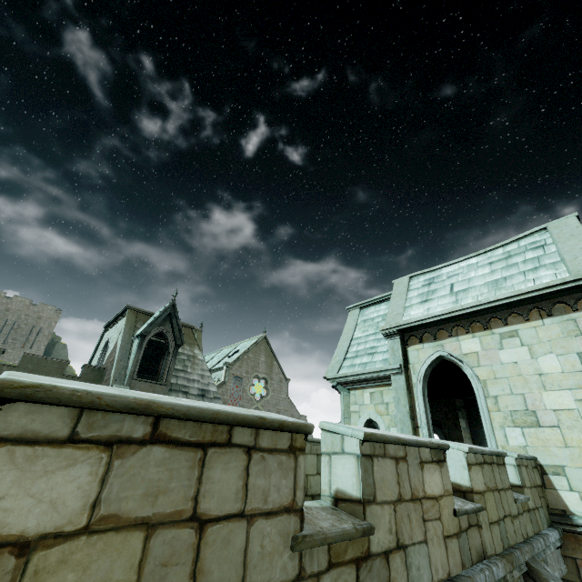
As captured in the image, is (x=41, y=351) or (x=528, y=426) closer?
(x=528, y=426)

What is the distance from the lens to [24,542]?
131 cm

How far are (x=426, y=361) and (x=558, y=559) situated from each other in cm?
554

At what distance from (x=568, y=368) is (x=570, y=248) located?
3628 millimetres

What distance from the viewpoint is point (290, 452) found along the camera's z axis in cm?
246

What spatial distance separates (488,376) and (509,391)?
654mm

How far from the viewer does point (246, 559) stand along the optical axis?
6.36ft

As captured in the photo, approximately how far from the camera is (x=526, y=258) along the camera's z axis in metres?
9.77

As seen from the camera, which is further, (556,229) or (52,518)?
(556,229)

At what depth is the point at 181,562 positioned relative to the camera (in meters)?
1.69

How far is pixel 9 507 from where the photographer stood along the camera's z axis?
4.30 ft

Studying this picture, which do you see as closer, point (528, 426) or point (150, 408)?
point (150, 408)

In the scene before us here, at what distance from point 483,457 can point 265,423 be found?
5153 millimetres

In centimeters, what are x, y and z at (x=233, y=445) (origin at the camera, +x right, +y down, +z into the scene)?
(-42, 113, 213)

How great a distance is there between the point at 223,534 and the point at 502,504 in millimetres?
5857

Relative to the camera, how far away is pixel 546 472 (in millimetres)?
7527

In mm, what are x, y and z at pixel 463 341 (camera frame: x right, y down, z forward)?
(5996, 1756, 10125)

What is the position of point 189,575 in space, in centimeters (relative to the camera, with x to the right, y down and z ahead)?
(-59, 166, 170)

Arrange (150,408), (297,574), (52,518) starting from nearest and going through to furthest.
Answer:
(52,518) → (150,408) → (297,574)

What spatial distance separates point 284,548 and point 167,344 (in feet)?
69.5

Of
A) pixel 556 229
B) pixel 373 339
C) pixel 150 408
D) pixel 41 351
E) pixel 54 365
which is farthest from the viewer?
pixel 41 351

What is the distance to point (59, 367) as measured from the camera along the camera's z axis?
60.0ft

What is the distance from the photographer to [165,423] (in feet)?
6.10
